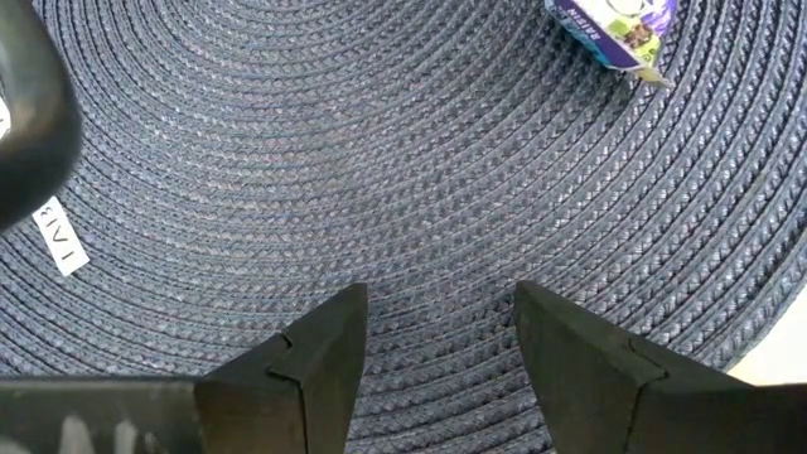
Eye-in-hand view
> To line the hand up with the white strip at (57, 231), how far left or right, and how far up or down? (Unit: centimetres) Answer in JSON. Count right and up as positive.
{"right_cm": -12.6, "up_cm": 1.0}
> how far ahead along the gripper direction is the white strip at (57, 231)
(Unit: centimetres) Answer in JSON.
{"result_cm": 2.9}
